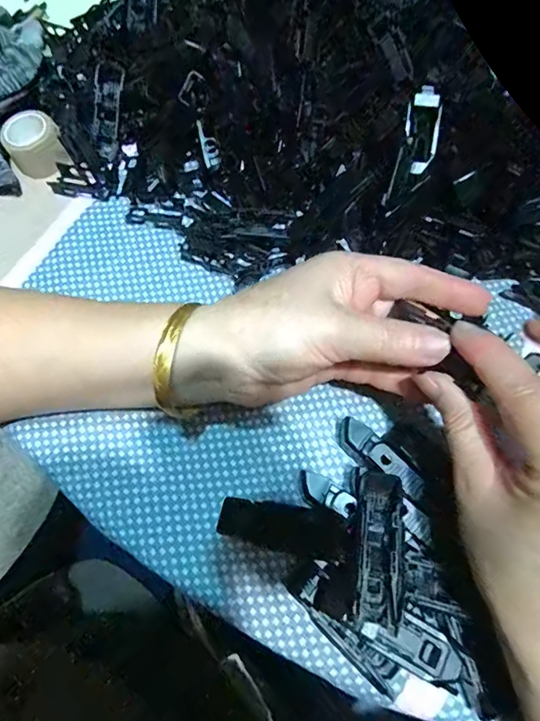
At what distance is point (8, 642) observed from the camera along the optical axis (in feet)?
1.241

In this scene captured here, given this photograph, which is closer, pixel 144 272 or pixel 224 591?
pixel 224 591

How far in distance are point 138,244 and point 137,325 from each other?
0.326ft

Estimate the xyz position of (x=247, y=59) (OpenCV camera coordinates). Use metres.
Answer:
(-0.014, -0.191, 0.287)

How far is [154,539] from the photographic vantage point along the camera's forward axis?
239 millimetres

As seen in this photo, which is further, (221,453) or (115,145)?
(115,145)

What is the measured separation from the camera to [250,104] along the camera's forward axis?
29.0 cm

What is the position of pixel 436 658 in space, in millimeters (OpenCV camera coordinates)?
(73, 130, 197)

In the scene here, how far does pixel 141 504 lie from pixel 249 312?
12.8cm

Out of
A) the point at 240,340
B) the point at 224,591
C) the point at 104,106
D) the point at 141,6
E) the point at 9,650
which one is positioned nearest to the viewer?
the point at 240,340

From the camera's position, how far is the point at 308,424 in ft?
0.856

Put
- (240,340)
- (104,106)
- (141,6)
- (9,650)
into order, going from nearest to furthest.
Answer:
(240,340), (141,6), (104,106), (9,650)

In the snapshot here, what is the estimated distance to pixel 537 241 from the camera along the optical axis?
0.873 ft

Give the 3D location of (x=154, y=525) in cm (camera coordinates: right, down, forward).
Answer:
(-6.1, 8.7, 24.1)

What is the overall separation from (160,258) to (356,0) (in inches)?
8.10

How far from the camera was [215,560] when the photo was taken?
23.4 centimetres

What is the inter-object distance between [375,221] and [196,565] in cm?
22.5

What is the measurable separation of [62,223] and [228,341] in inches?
7.70

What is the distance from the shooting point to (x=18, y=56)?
0.323m

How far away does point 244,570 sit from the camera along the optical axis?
0.232 metres

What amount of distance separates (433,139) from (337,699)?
1.599 ft

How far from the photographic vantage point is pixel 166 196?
0.314 meters

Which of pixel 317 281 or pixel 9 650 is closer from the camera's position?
pixel 317 281
